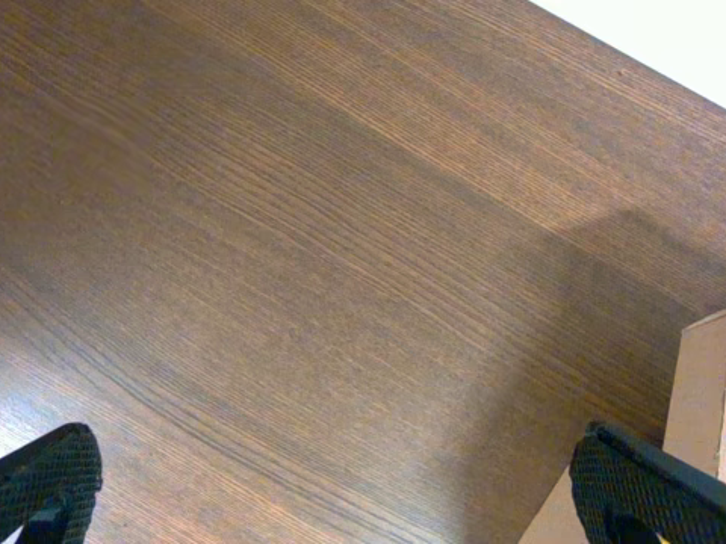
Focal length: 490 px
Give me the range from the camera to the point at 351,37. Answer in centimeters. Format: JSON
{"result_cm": 37.9}
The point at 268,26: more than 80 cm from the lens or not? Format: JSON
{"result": false}
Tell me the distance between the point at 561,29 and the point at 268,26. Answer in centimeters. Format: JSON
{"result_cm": 22.8}
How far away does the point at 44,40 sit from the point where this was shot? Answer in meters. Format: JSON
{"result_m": 0.370}
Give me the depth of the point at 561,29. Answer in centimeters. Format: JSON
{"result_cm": 38.6}
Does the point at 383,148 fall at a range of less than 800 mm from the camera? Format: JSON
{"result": true}
